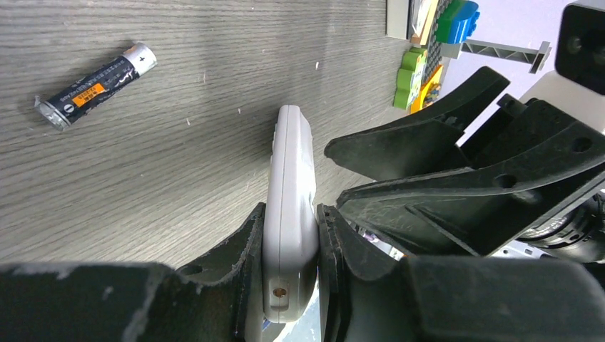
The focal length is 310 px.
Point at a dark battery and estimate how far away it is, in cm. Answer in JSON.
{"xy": [70, 105], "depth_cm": 9.8}
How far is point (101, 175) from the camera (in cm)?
12.5
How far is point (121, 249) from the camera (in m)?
0.14
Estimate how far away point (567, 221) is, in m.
0.18
